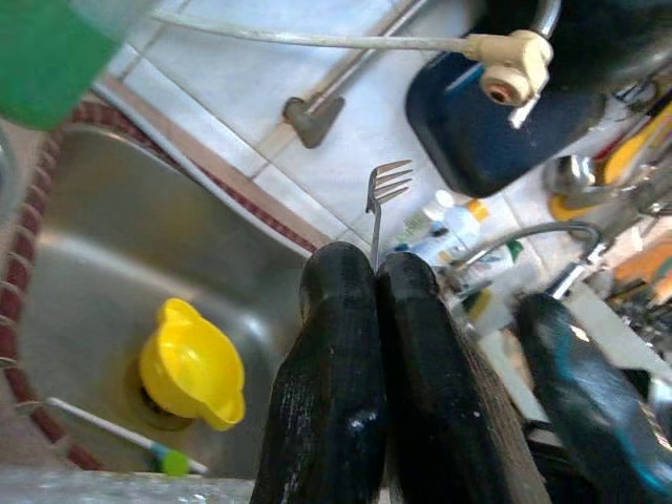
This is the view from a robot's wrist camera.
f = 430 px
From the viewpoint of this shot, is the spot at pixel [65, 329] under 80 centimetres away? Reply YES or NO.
YES.
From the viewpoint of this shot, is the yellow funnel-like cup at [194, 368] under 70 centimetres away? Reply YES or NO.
YES.
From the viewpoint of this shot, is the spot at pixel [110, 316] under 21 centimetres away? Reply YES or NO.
NO.
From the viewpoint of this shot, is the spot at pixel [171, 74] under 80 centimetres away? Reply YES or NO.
YES.
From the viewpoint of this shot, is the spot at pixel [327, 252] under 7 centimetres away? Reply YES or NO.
NO.
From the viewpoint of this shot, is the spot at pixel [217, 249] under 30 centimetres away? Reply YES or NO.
NO.
